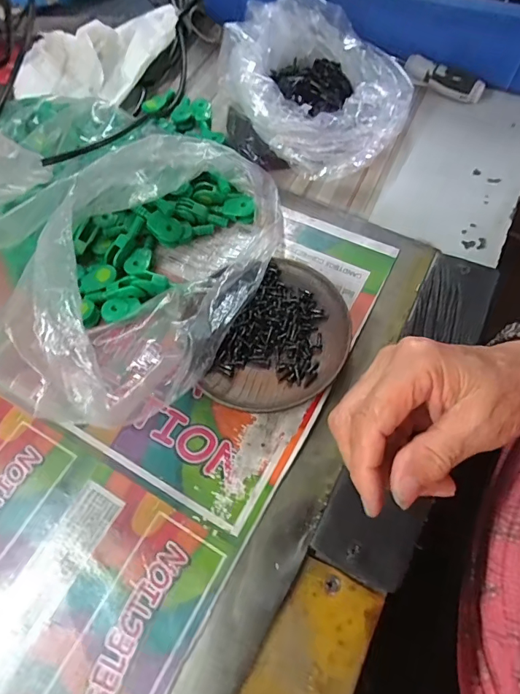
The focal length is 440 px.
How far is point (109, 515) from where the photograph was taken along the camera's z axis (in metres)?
0.27

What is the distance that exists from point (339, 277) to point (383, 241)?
51 mm

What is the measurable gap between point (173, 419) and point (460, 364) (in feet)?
0.58

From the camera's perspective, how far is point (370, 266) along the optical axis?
1.106 feet

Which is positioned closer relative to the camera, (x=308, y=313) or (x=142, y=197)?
(x=308, y=313)

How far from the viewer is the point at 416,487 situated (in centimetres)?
20.3

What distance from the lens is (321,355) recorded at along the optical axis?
0.960 ft

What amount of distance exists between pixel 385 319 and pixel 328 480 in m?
0.12

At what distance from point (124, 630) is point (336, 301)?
23.0 centimetres

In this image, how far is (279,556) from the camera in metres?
0.24

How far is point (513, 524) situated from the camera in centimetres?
32.3

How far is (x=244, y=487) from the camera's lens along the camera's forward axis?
0.870 ft

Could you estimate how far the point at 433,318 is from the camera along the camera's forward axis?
0.30 m

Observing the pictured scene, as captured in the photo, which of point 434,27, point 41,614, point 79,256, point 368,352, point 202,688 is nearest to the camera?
point 202,688

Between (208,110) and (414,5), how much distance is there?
0.22 m

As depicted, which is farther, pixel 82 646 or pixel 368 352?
pixel 368 352

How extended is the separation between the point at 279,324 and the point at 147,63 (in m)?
0.35

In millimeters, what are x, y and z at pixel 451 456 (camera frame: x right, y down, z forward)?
(89, 50, 205)

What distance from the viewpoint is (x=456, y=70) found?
414mm

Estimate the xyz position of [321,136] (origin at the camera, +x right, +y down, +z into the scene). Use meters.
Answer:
(0.051, -0.175, 0.356)

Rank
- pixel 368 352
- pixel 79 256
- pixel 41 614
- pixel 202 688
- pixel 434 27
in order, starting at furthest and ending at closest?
pixel 434 27 → pixel 79 256 → pixel 368 352 → pixel 41 614 → pixel 202 688

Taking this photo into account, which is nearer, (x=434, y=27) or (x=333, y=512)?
(x=333, y=512)

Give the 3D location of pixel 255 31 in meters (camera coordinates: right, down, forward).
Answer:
(-0.004, -0.296, 0.400)
